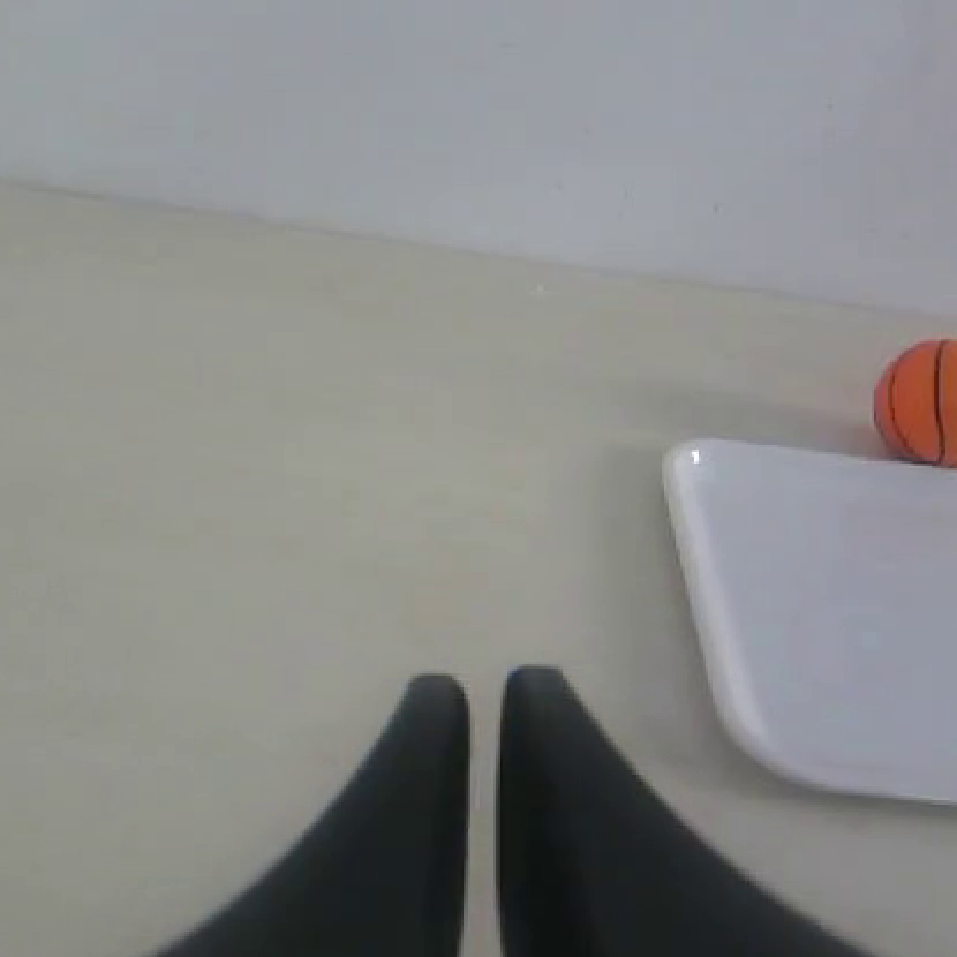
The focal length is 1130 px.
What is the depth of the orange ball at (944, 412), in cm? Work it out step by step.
Real size ≈ 5.6 cm
Edges: (944, 340), (944, 464)
Size in pixels = 464 - 340 = 124 px
Distance from the camera = focal length · real size / size in pixels = 1130 · 5.6 / 124 = 51.0 cm
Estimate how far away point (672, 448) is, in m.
0.50
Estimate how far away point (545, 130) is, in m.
0.62
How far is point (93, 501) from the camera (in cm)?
42.6
